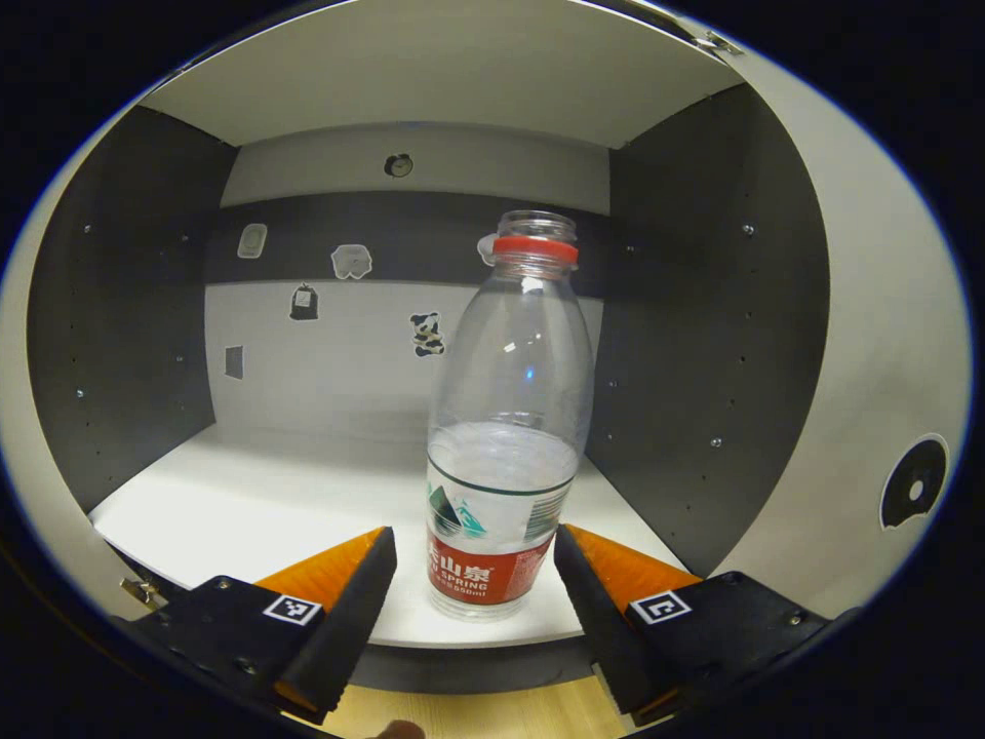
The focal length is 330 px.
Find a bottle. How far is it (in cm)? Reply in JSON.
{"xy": [514, 383], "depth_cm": 10.4}
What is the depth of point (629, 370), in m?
0.294
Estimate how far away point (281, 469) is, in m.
0.276
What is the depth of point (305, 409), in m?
0.355
